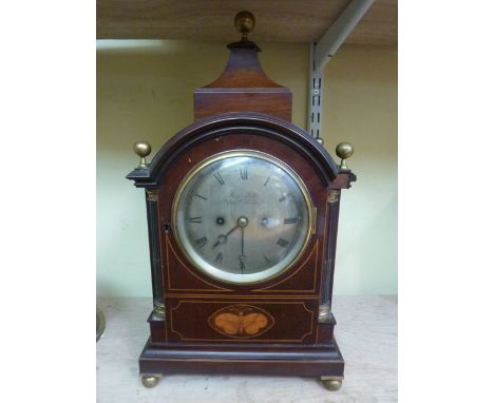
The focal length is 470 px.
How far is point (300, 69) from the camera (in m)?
0.881
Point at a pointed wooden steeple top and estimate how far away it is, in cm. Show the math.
Position in the image: (243, 82)
Endpoints: (241, 111), (248, 12)
Apparent size = √((248 - 241)² + (111 - 12)²) = 99 px
Physical size ≈ 13.9 cm
Depth = focal length × physical size / apparent size = 470 × 13.9 / 99 = 66.0 cm
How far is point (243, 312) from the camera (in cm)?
66.2
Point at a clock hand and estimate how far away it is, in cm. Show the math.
Position in the image: (242, 254)
Endpoints: (242, 273), (243, 217)
Apparent size = √((243 - 242)² + (273 - 217)²) = 56 px
Physical size ≈ 7.5 cm
Depth = focal length × physical size / apparent size = 470 × 7.5 / 56 = 62.9 cm
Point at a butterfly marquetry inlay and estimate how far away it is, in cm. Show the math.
Position in the image: (241, 321)
Endpoints: (208, 321), (273, 321)
Apparent size = 273 - 208 = 65 px
Physical size ≈ 9.2 cm
Depth = focal length × physical size / apparent size = 470 × 9.2 / 65 = 66.5 cm
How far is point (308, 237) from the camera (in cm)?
64.3
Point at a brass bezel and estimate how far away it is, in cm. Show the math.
Position in the image: (243, 154)
Endpoints: (172, 204), (314, 211)
Apparent size = √((314 - 172)² + (211 - 204)²) = 142 px
Physical size ≈ 18.9 cm
Depth = focal length × physical size / apparent size = 470 × 18.9 / 142 = 62.6 cm
